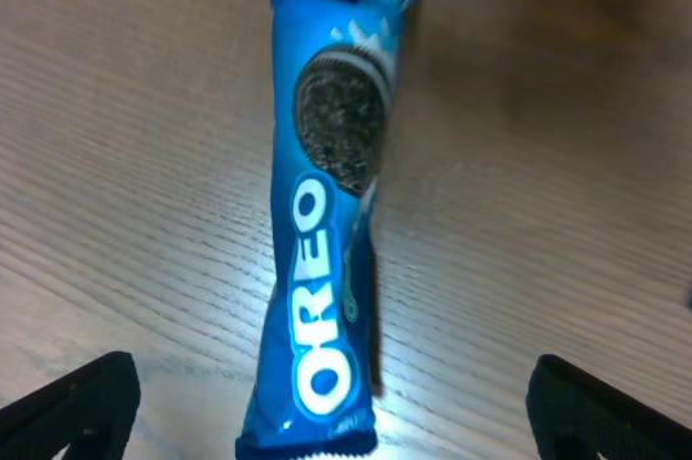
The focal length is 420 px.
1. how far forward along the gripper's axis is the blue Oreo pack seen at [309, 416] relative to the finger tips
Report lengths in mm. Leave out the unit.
36
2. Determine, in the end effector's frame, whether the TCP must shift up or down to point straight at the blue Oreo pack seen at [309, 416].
down
